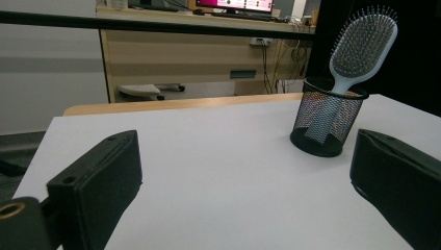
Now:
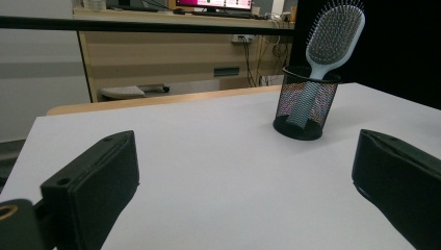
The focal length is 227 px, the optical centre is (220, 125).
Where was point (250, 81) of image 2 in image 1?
[266, 85]
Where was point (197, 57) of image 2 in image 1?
[214, 59]
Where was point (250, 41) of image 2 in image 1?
[268, 44]
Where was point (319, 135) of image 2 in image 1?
[339, 153]
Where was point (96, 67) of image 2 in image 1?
[115, 64]
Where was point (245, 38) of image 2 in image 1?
[264, 41]
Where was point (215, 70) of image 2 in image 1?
[232, 72]
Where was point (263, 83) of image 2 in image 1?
[280, 88]
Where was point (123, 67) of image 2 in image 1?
[141, 65]
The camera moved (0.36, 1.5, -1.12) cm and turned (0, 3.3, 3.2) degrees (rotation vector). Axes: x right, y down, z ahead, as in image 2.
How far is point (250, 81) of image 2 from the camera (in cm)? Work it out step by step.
Same point in image 1: (266, 85)
Lens distortion: small
With the camera's turn undone = (266, 85) rotated by (0, -3.3, -3.2) degrees = (250, 83)
Parallax in y = 83 - 81 = 2 px, too small to triangulate
Depth by eye ~ 176.0 cm
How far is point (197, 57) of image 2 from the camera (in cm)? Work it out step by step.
Same point in image 1: (214, 59)
Lens distortion: small
With the camera's turn undone = (214, 59) rotated by (0, -3.3, -3.2) degrees = (197, 60)
Parallax in y = 60 - 57 = 3 px, too small to triangulate
Depth by eye ~ 150.1 cm
